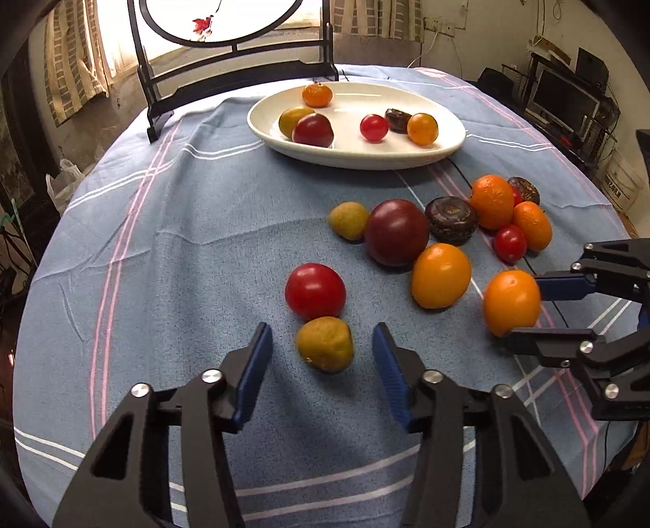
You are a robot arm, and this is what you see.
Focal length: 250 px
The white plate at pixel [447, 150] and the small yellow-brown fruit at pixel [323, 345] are 19 centimetres apart.
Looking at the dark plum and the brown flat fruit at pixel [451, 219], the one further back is the brown flat fruit.
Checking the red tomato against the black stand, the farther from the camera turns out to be the black stand.
